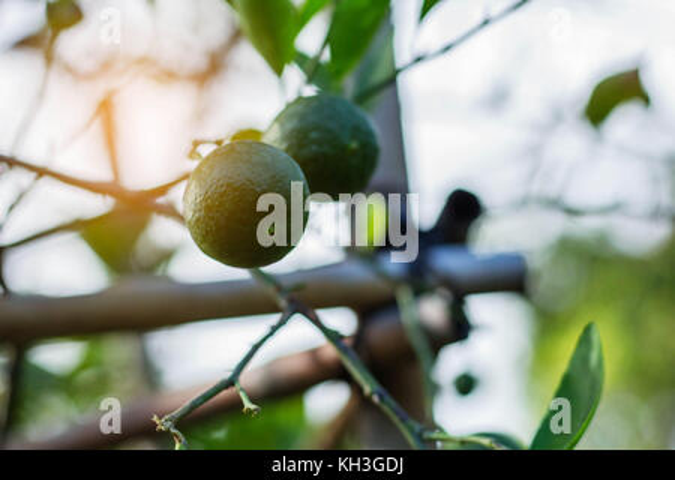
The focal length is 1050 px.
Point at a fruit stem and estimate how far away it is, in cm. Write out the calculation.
Pixel: (350, 363)
Opposite edges: (255, 269), (425, 447)
Apparent size = sqrt((425 - 255)**2 + (447 - 269)**2) = 246 px
Real size ~ 8.8 cm
Depth = focal length * real size / apparent size = 1050 * 8.8 / 246 = 37.6 cm
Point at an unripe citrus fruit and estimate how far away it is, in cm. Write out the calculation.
Pixel: (239, 201)
Opposite edges: (219, 260), (260, 143)
Apparent size = sqrt((260 - 219)**2 + (260 - 143)**2) = 124 px
Real size ~ 4.2 cm
Depth = focal length * real size / apparent size = 1050 * 4.2 / 124 = 35.6 cm
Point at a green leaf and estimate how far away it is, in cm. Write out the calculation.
Pixel: (575, 393)
Opposite edges: (554, 449), (596, 327)
Apparent size = sqrt((596 - 554)**2 + (449 - 327)**2) = 129 px
Real size ~ 4.6 cm
Depth = focal length * real size / apparent size = 1050 * 4.6 / 129 = 37.4 cm
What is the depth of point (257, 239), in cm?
35.3
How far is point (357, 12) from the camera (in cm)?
42.1
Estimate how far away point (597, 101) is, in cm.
56.8
